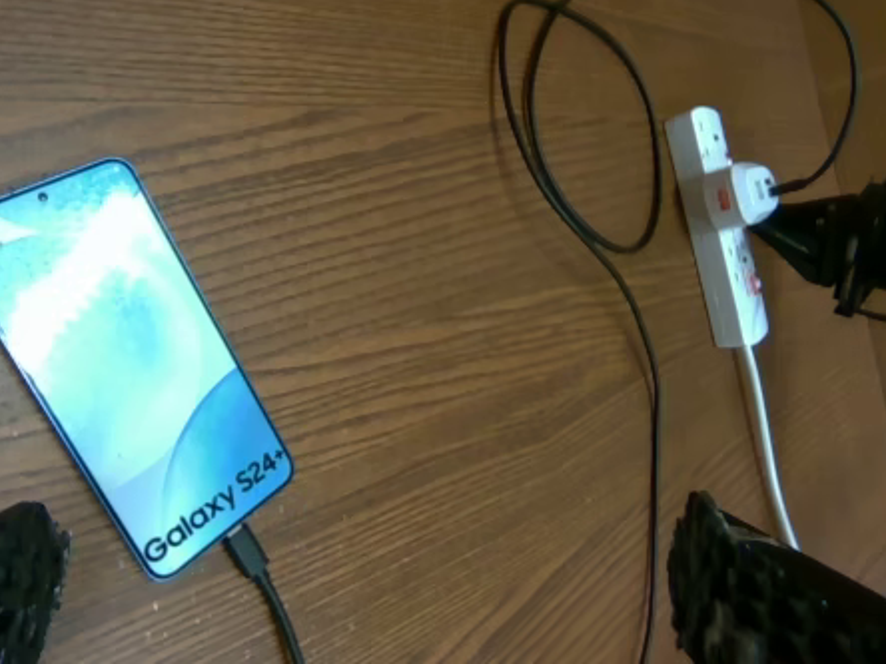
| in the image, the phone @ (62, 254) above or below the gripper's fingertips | above |
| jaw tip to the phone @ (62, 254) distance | 19.9 cm |
